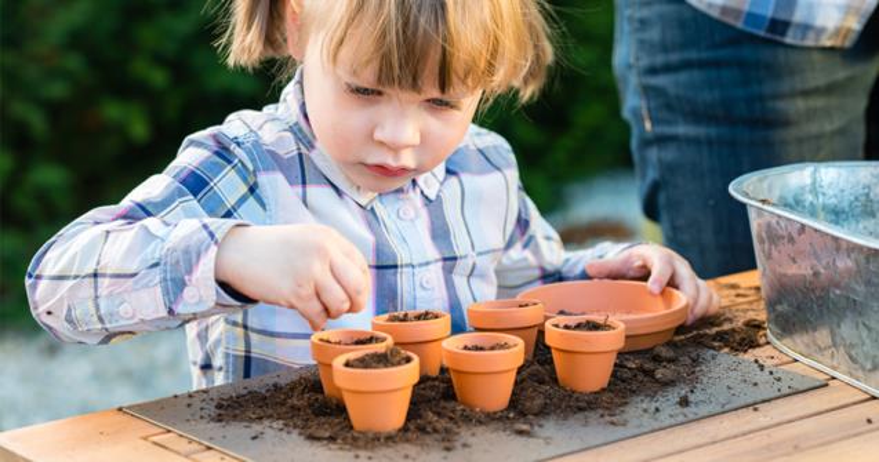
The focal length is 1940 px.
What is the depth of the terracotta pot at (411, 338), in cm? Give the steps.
Edge pixels: (372, 328), (451, 328)
Physical size ≈ 6.3 cm
Size in pixels = 451 − 372 = 79 px
Depth = focal length × physical size ÷ size in pixels = 1940 × 6.3 ÷ 79 = 154.7 cm
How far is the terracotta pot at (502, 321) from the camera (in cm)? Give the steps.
Edge pixels: (467, 318), (544, 318)
Physical size ≈ 6.4 cm
Size in pixels = 544 − 467 = 77 px
Depth = focal length × physical size ÷ size in pixels = 1940 × 6.4 ÷ 77 = 161.2 cm
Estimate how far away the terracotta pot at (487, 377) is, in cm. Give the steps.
Edge pixels: (441, 356), (525, 356)
Physical size ≈ 6.3 cm
Size in pixels = 525 − 441 = 84 px
Depth = focal length × physical size ÷ size in pixels = 1940 × 6.3 ÷ 84 = 145.5 cm
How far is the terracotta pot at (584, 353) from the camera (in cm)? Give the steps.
Edge pixels: (544, 339), (625, 339)
Physical size ≈ 6.4 cm
Size in pixels = 625 − 544 = 81 px
Depth = focal length × physical size ÷ size in pixels = 1940 × 6.4 ÷ 81 = 153.3 cm
